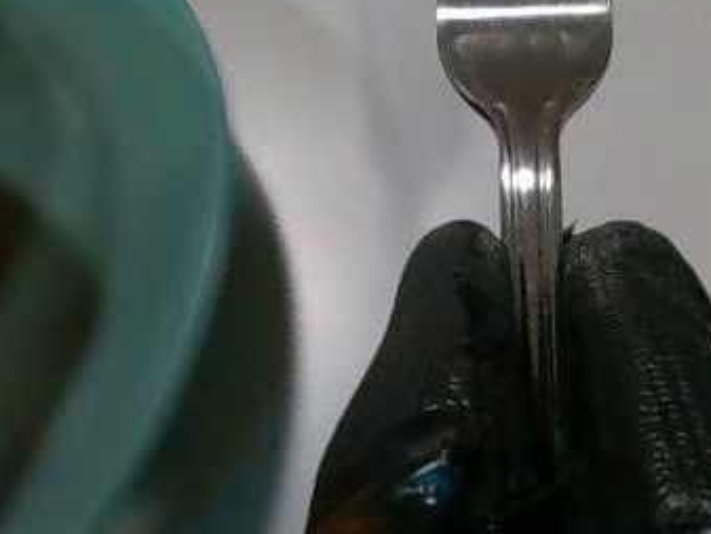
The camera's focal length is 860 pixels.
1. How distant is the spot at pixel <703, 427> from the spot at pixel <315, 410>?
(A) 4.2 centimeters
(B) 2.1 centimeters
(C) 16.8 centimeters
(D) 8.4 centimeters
D
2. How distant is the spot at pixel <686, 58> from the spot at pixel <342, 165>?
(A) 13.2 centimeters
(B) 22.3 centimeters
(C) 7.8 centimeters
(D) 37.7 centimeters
C
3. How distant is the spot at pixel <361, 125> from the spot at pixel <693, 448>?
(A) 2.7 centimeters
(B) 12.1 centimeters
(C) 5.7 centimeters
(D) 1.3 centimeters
B
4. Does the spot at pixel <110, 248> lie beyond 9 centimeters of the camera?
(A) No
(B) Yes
B
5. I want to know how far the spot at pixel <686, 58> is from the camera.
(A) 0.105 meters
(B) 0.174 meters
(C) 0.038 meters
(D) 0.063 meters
B
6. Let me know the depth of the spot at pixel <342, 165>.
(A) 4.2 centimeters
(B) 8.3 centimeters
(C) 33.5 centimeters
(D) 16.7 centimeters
D
